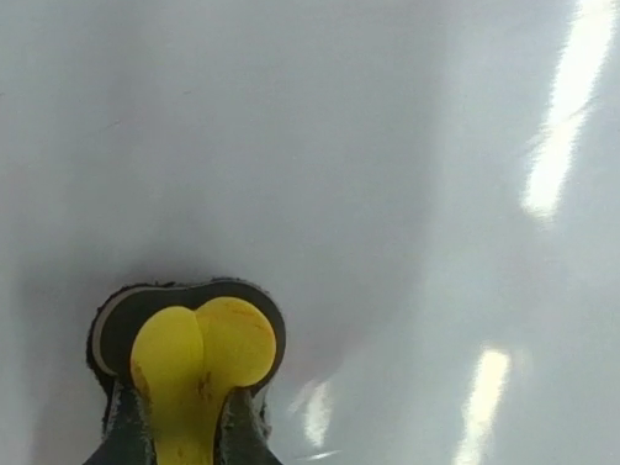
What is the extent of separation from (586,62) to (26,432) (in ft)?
0.410

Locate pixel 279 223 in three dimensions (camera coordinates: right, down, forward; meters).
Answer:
(-0.006, -0.001, 0.149)

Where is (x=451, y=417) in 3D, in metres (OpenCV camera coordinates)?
(0.029, 0.039, 0.169)

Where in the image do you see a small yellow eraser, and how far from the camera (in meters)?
(205, 358), 0.134 meters

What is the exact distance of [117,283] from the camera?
14.8 centimetres

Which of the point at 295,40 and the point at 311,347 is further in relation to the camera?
the point at 311,347

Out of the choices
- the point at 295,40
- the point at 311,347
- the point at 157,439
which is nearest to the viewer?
the point at 157,439

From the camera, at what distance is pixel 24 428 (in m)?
0.154

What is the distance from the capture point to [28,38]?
13.2cm

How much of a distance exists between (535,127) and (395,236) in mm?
31

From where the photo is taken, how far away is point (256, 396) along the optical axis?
0.137 metres

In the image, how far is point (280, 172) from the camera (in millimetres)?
146

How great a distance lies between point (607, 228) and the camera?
6.25 inches

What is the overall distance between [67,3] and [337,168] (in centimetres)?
5.4

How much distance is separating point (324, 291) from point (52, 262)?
5.2 cm

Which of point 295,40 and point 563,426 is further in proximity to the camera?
point 563,426

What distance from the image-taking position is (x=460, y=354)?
0.164 m

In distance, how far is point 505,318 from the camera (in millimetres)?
163
